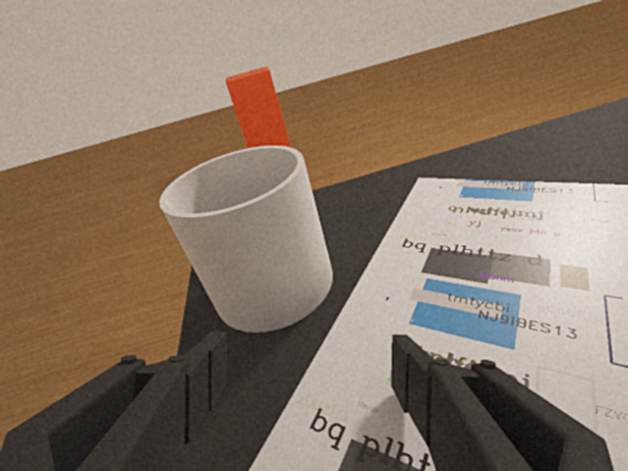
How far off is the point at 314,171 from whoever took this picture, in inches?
85.2 inches
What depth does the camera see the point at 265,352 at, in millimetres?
184 millimetres
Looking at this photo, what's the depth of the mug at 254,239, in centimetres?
16.3 centimetres
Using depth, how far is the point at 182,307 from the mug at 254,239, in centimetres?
135.1 centimetres
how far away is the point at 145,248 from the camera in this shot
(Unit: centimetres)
184.5 centimetres
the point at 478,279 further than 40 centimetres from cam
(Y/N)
N
